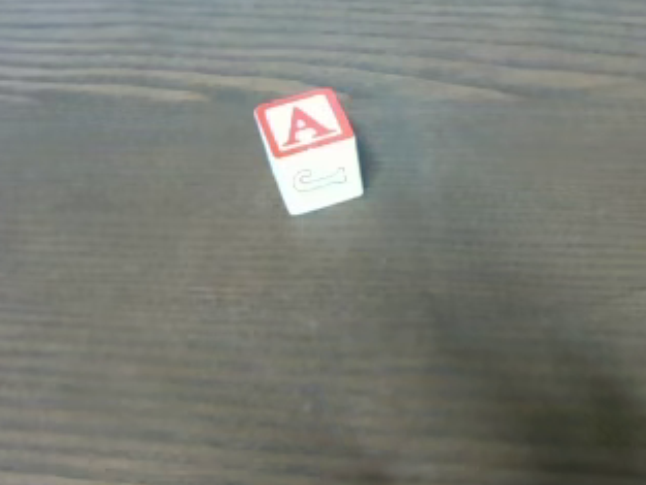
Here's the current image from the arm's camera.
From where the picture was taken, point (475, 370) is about 8.3 inches away.
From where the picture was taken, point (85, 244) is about 10.6 inches away.
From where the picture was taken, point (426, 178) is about 10.4 inches away.
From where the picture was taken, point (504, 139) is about 10.7 inches away.
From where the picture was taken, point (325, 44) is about 12.8 inches away.
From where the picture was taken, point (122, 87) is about 12.7 inches away.
